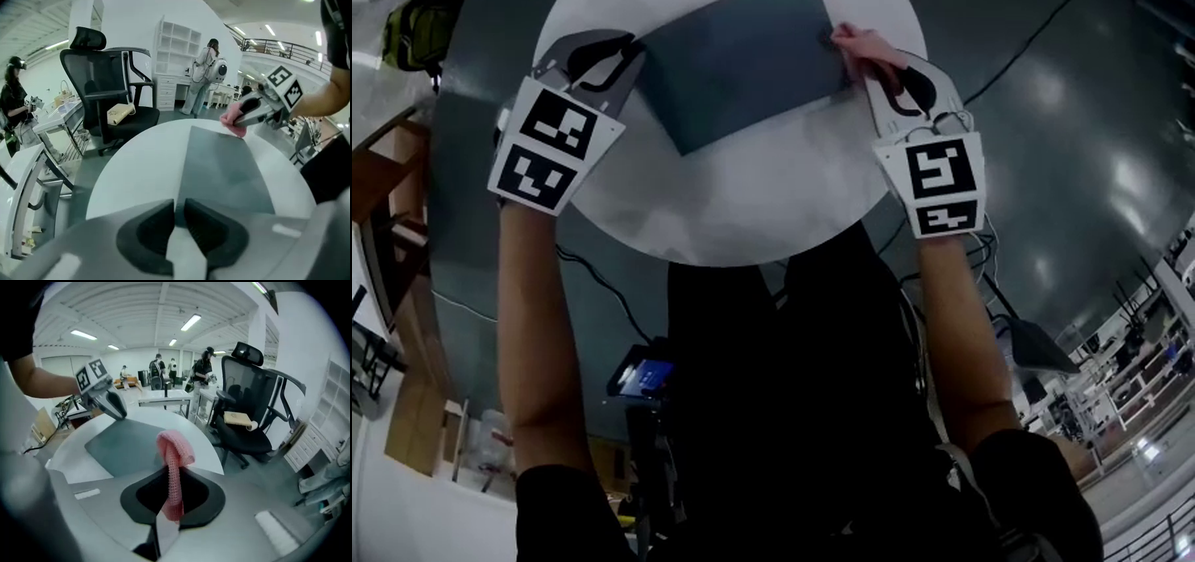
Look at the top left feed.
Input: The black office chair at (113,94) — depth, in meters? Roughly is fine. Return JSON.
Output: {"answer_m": 0.42}
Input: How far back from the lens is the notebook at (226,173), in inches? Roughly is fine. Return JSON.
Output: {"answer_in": 6}
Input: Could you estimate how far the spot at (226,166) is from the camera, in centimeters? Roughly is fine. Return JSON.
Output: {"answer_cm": 16}
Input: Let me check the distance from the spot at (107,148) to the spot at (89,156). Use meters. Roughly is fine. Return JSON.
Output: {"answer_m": 0.31}
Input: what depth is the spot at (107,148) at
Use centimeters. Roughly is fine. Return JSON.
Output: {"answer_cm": 97}
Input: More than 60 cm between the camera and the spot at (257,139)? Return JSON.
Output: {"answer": false}
